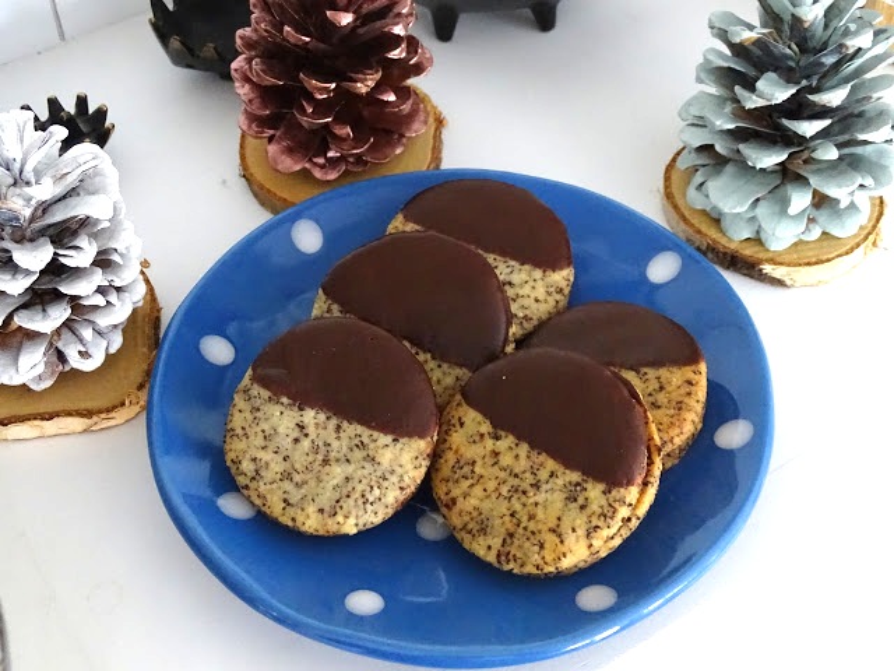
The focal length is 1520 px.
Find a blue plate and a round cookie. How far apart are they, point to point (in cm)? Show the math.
Blue plate: pixel (411, 552), depth ≈ 44.1 cm
Round cookie: pixel (545, 463), depth ≈ 42.6 cm
Offset in the image plane ≈ 4.7 cm
Depth offset = 44.1 - 42.6 = 1.5 cm
Distance = √(offset in the image plane² + depth offset²) = √(4.7² + 1.5²) = 4.9 cm
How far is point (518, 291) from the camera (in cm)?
47.7
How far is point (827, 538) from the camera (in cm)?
46.3
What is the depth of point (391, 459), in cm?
43.1
